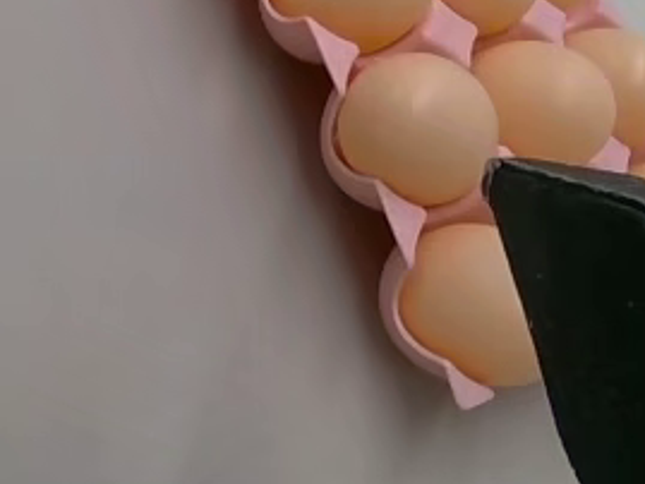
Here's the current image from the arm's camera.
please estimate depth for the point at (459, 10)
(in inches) around 10.9 in
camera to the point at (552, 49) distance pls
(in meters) around 0.280 m
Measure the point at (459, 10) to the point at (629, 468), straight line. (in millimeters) around 211 mm
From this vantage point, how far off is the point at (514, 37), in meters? around 0.293 m
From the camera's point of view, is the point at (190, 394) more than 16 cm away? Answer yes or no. yes
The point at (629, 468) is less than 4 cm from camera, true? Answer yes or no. no
